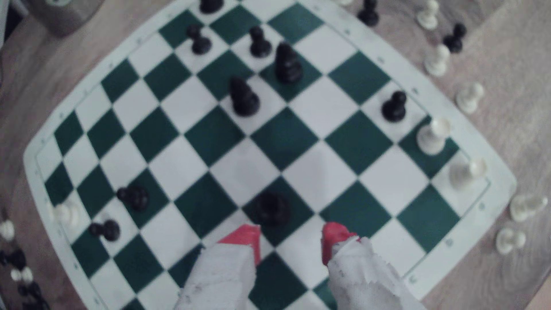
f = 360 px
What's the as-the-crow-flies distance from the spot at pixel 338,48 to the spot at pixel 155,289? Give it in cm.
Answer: 23.2
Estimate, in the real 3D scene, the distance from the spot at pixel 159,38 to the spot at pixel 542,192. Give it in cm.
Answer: 36.1
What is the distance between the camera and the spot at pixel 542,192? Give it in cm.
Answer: 21.8
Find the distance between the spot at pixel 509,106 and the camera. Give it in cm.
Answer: 23.7
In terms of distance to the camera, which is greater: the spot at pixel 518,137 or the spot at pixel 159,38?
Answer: spot at pixel 159,38
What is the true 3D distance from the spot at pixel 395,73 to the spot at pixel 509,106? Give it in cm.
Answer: 10.6
